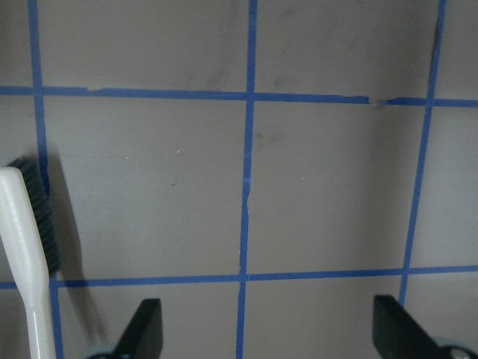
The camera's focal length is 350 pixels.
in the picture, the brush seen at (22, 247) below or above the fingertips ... Above.
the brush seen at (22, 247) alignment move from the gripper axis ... Left by 25.6 centimetres; down by 3.8 centimetres.
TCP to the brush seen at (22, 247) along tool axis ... 22.2 centimetres.
